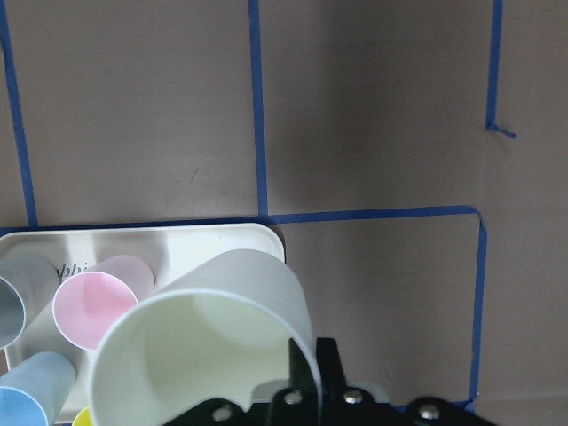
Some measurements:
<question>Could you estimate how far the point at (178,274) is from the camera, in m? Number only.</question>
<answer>0.448</answer>
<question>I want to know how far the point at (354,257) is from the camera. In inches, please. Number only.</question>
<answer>17.9</answer>
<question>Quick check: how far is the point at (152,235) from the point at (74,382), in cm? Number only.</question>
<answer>19.3</answer>
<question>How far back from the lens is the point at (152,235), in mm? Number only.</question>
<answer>438</answer>
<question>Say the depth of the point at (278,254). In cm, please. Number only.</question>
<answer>44.6</answer>
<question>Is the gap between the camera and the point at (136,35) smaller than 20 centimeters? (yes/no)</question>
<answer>No.</answer>
